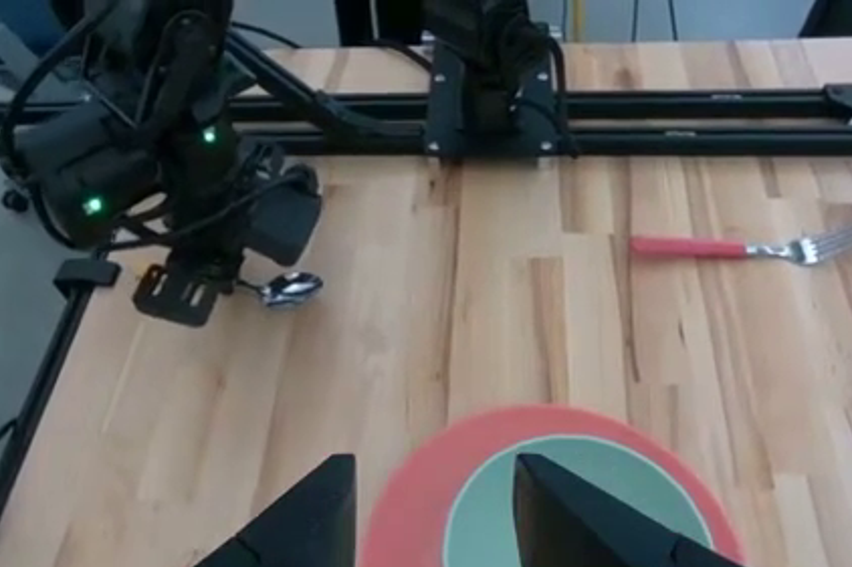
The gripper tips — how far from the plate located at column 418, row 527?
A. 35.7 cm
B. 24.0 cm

A. 35.7 cm

